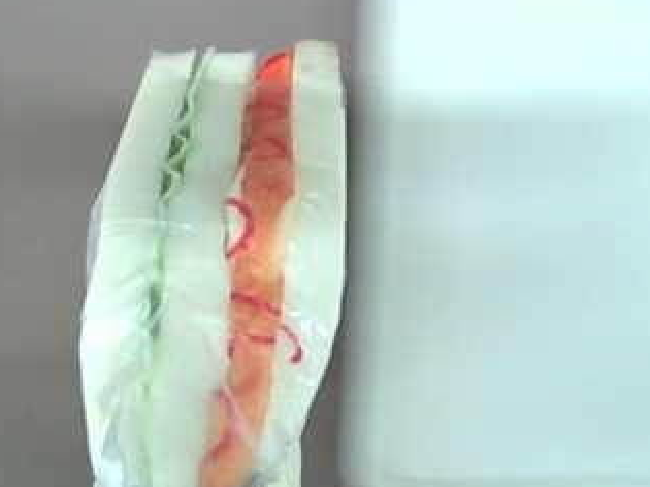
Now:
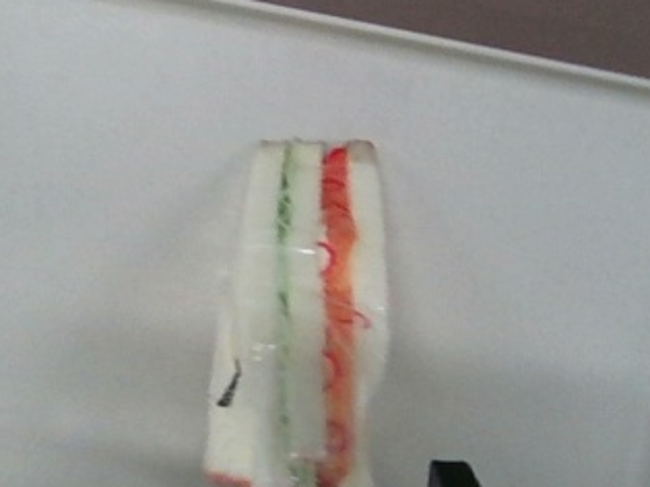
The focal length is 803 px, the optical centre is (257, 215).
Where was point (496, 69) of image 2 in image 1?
out of view
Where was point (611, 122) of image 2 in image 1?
out of view
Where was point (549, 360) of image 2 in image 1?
out of view
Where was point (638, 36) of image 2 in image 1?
out of view
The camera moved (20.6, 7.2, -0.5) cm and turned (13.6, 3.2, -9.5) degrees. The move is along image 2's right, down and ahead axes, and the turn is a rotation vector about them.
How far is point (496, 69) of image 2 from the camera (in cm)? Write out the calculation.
In image 1: out of view, so can't triangulate
Estimated depth ≈ 32.1 cm
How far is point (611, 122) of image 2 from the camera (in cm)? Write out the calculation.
In image 1: out of view, so can't triangulate
Estimated depth ≈ 32.4 cm
